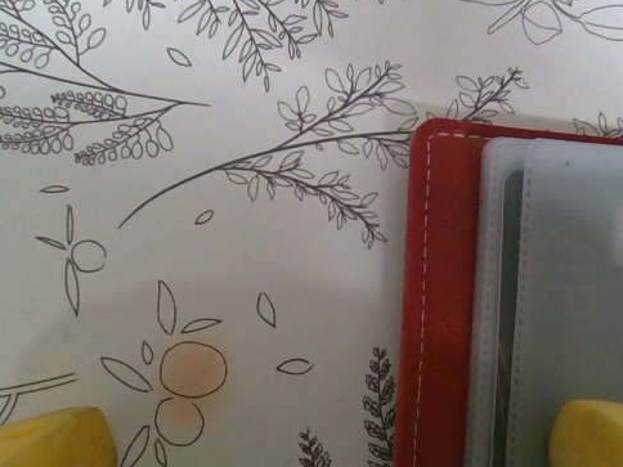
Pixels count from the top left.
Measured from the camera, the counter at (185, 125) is 10.4 cm away.
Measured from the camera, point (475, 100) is 10.4 cm away.
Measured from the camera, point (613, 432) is 7.5 cm away.
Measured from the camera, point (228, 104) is 10.4 cm away.
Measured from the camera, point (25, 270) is 10.1 cm away.
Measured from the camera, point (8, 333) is 9.9 cm away.
